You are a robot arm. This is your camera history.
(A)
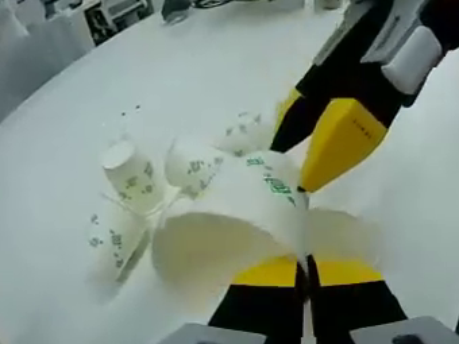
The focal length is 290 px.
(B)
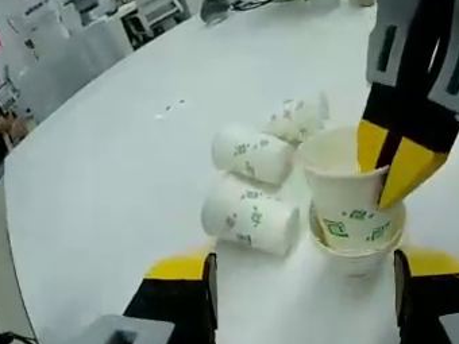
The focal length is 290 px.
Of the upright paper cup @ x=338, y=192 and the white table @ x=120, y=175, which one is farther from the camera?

The white table.

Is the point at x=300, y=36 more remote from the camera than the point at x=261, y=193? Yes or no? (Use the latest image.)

Yes.

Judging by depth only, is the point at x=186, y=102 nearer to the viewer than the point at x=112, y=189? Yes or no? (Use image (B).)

No.

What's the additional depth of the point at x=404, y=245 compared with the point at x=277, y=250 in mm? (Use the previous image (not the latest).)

151 millimetres.

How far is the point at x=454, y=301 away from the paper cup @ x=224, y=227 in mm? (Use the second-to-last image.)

250 millimetres.

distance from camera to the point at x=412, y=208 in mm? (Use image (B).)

260 millimetres.

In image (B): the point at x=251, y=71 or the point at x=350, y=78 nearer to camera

The point at x=350, y=78.

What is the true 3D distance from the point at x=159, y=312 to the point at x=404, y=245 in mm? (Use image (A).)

266 millimetres.

